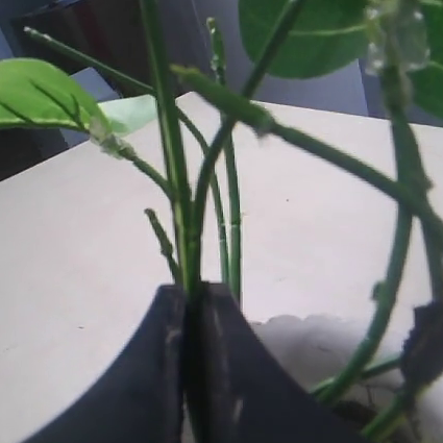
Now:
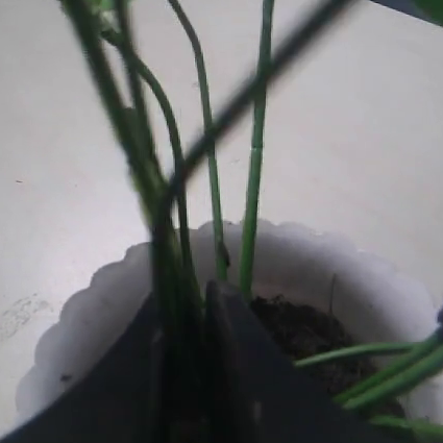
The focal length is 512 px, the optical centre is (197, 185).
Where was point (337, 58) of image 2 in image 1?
[362, 188]
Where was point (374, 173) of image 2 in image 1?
[414, 287]
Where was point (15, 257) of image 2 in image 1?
hidden
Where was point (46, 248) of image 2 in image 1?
hidden
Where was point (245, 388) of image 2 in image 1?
on the gripper
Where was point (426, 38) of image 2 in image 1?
out of view
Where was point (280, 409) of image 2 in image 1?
on the gripper
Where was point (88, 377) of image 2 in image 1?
on the gripper
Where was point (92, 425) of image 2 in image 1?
on the gripper
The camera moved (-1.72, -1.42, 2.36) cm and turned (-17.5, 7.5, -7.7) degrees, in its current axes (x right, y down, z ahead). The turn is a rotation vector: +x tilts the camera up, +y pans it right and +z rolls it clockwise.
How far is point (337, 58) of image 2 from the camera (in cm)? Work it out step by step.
Match in image 1: (362, 188)
Lens distortion: small
With the camera's turn undone = (362, 188) rotated by (17.5, -7.5, 7.7) degrees = (304, 48)
Parallax in x = 304 - 337 = -33 px
Pixels from centre = 304 - 197 = 107 px
Depth = (focal length * move right - pixels from centre * move ahead) / parallax = (512 * (-1.72) - 107 * 2.36) / (-33) = (-880.64 - 252.52) / (-33) = -1133.16 / (-33) = 34.3 cm
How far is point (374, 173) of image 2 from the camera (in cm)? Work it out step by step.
Match in image 1: (414, 287)
Lens distortion: small
With the camera's turn undone = (414, 287) rotated by (17.5, -7.5, 7.7) degrees = (331, 150)
Parallax in x = 331 - 374 = -43 px
Pixels from centre = 331 - 197 = 134 px
Depth = (focal length * move right - pixels from centre * move ahead) / parallax = (512 * (-1.72) - 134 * 2.36) / (-43) = (-880.64 - 316.24) / (-43) = -1196.88 / (-43) = 27.8 cm
